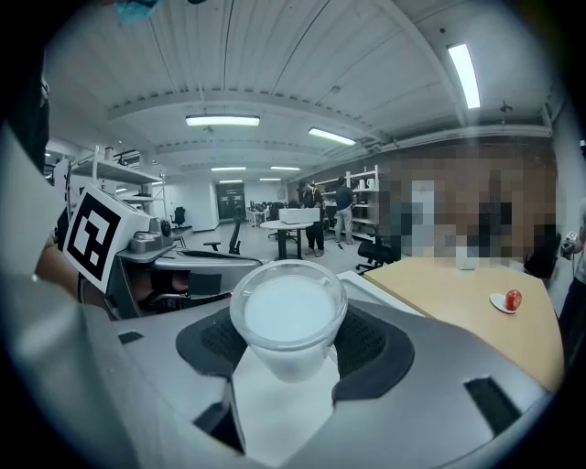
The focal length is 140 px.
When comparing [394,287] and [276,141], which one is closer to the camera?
[394,287]

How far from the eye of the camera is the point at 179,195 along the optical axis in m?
5.10

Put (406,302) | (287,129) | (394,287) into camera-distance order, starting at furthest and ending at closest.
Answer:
(287,129), (394,287), (406,302)

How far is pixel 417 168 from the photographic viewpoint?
237.7 centimetres

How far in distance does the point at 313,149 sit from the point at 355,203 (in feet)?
7.07

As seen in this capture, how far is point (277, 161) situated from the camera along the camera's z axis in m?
5.21

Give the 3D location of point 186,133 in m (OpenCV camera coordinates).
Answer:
(-2.342, -2.148, 2.212)

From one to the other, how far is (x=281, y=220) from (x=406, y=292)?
90.21 inches

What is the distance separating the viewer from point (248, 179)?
572.2 centimetres

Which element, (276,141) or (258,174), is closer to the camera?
(276,141)

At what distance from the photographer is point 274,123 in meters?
2.49

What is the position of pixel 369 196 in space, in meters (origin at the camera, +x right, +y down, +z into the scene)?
(2.128, -0.967, 3.531)

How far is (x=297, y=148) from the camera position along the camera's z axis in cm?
384.8

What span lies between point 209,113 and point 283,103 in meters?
1.32

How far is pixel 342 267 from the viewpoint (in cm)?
228.5

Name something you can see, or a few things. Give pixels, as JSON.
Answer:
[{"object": "cup", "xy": [287, 315]}, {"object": "dish", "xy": [498, 300]}]

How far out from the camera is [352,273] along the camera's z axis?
650 millimetres

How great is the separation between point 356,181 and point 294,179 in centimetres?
300.0
